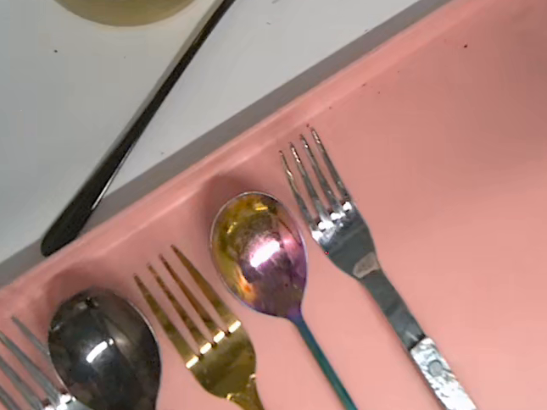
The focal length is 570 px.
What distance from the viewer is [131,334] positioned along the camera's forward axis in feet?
0.812

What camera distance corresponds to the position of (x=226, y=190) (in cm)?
27.2

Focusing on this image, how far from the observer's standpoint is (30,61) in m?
0.277

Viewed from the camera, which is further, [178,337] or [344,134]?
[344,134]

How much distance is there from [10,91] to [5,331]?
100 millimetres

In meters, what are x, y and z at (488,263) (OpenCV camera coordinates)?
(0.106, 0.025, 0.277)

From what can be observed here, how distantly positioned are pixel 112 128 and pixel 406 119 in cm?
14.4

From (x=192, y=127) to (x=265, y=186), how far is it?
0.147 ft

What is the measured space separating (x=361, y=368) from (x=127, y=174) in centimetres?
13.5

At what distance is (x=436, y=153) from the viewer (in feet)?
0.927

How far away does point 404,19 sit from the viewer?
29.4cm

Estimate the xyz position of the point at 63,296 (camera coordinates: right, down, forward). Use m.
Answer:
(-0.088, 0.034, 0.260)

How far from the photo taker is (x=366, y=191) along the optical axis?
0.277 metres

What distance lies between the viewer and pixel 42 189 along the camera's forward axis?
0.886 feet

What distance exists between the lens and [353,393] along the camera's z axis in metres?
0.265

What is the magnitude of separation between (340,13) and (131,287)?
0.162 meters

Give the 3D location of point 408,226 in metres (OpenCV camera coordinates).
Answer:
(0.066, 0.008, 0.277)

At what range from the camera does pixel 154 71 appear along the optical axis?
28.1 cm

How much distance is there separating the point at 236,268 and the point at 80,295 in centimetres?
6.2

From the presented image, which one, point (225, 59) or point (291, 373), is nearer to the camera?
point (291, 373)
